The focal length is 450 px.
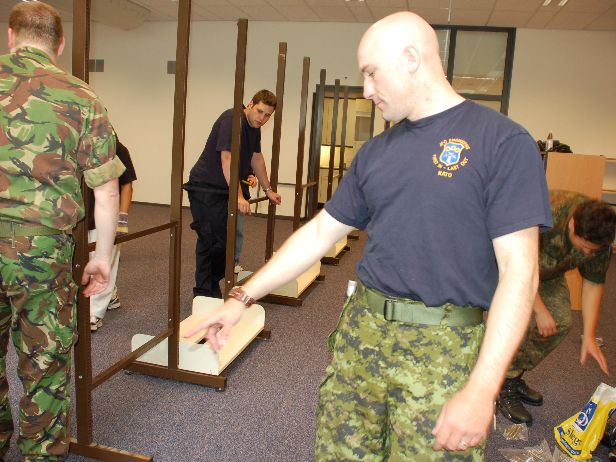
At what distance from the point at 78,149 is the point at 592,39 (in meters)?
7.40

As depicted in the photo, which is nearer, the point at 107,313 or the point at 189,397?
the point at 189,397

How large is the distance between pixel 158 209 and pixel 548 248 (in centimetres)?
684

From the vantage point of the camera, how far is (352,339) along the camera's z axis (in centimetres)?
106

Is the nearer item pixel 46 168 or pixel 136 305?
pixel 46 168

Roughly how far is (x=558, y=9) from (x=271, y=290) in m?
6.37

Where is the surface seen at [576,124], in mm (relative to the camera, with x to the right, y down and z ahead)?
(3954, -1572, 6648)

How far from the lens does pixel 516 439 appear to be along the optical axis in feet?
6.67

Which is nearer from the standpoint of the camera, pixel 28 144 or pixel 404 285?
pixel 404 285

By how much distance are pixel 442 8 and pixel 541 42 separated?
5.67 feet

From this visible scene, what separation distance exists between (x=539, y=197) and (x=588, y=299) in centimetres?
138

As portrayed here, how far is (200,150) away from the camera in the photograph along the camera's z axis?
25.5 ft

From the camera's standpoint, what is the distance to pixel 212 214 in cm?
295

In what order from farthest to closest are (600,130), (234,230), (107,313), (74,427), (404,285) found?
(600,130) → (107,313) → (234,230) → (74,427) → (404,285)

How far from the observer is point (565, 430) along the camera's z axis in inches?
77.3

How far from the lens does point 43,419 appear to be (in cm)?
144

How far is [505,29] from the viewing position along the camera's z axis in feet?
21.7

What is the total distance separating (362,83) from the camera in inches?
288

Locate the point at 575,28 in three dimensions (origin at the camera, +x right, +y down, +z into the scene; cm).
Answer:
(381, -289, 642)

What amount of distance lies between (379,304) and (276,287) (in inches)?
10.5

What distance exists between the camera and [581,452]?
1.87 metres

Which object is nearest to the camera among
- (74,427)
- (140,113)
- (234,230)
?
(74,427)

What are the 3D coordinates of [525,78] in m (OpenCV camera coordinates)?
(3.23, -2.27, 6.68)
